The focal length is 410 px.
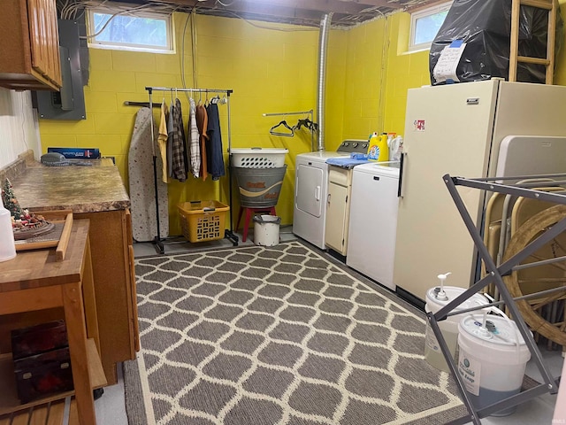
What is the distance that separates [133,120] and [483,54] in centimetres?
307

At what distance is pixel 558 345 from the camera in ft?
7.51

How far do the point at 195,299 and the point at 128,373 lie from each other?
2.85 ft

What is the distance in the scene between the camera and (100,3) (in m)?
3.64

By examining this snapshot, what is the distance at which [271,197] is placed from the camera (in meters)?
4.13

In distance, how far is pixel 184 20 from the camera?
3.96 meters

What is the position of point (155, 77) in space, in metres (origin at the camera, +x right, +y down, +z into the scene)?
(-1.24, -1.31, 3.97)

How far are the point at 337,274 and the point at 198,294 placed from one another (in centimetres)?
113

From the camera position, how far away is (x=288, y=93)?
4.54 m

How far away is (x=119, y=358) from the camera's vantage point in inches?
76.0

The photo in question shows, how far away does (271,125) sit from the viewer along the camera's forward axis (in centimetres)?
454

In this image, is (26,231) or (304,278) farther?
(304,278)

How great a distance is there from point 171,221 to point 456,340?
308 cm

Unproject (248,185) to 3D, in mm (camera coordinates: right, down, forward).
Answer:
(-335, -265, 4027)

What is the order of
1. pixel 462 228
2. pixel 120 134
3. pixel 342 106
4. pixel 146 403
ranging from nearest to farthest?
pixel 146 403 → pixel 462 228 → pixel 120 134 → pixel 342 106

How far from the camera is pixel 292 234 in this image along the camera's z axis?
4.52 metres

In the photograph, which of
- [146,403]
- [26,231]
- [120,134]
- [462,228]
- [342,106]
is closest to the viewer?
[26,231]

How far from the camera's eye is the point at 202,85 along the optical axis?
4.16m

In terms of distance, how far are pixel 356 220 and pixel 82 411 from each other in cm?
248

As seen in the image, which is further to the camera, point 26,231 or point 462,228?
point 462,228

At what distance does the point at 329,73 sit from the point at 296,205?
5.26 feet

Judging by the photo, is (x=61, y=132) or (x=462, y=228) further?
(x=61, y=132)

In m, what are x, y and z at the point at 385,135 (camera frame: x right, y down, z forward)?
(0.90, -0.69, 3.62)
